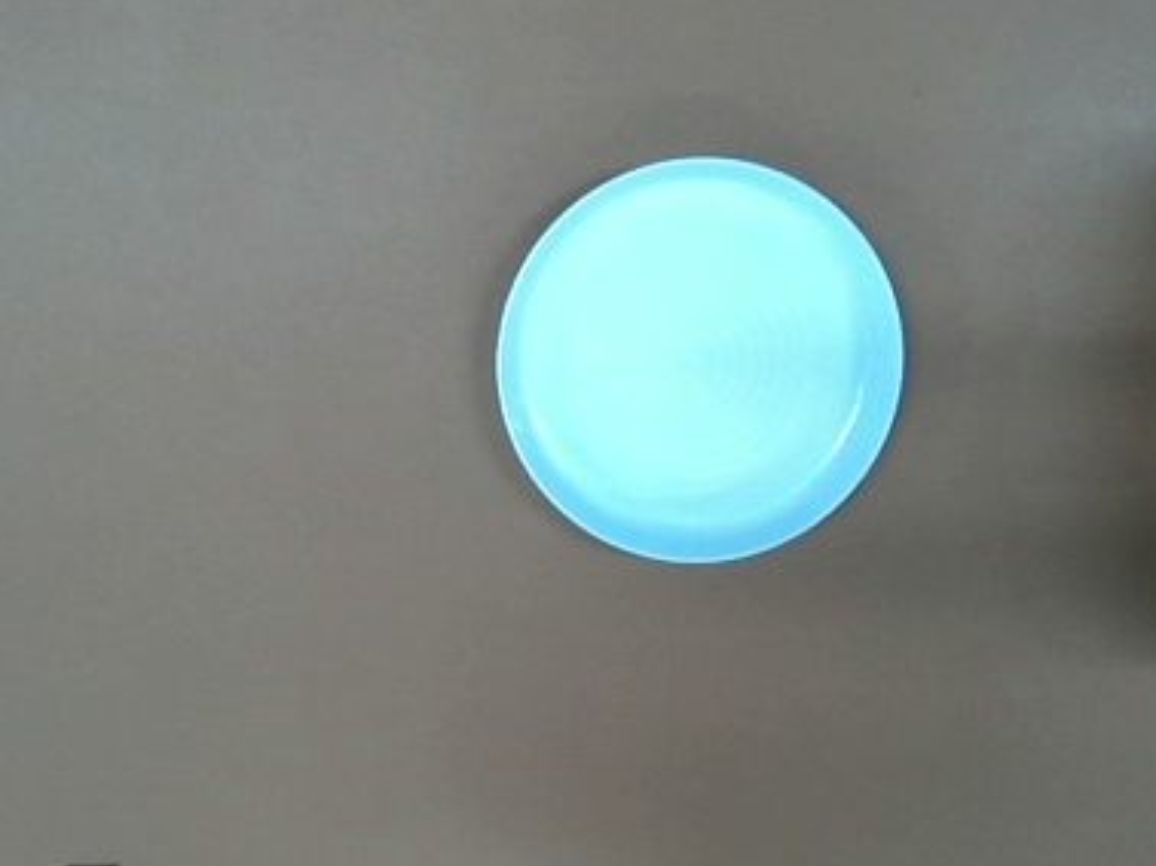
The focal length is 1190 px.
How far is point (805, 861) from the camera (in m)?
0.615
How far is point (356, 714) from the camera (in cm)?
60.5
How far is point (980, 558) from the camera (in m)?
0.580
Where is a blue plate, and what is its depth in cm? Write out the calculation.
Position in the image: (698, 338)
Endpoints: (698, 160), (698, 561)
Span in the image = 561 − 160 = 401 px
Actual span ≈ 18.5 cm
Distance from the camera = focal length × actual span / span in the image = 1190 × 18.5 / 401 = 54.9 cm
